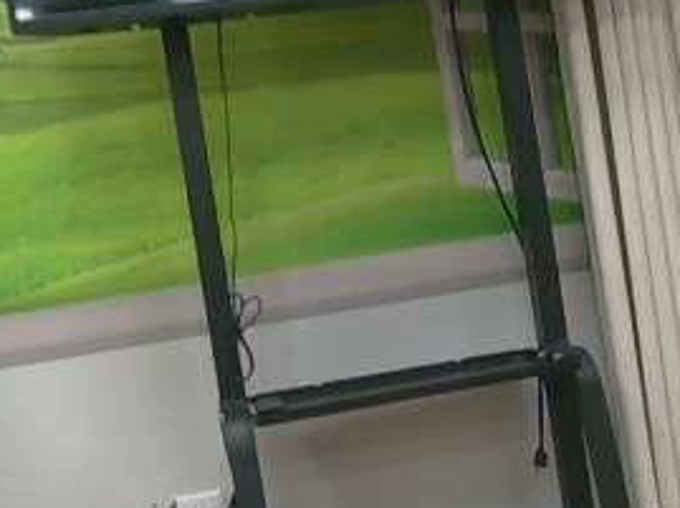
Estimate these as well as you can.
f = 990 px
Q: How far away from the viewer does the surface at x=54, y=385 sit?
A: Roughly 1.63 m.
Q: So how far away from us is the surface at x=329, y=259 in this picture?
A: Roughly 1.68 m.
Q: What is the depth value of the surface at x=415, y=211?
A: Roughly 1.70 m.
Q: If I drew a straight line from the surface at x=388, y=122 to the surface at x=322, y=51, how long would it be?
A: Roughly 0.16 m.
